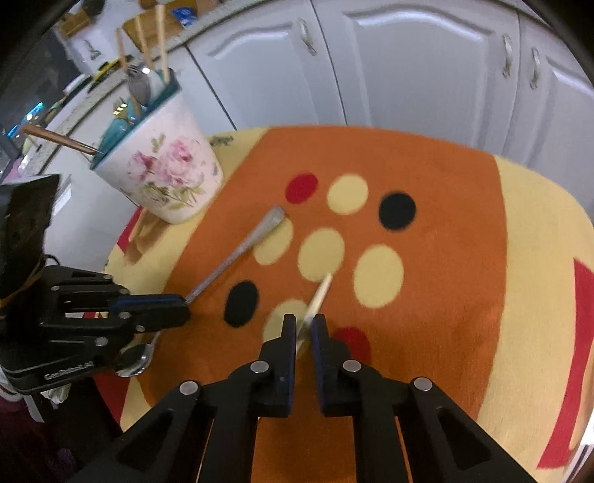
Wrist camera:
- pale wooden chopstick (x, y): (319, 293)
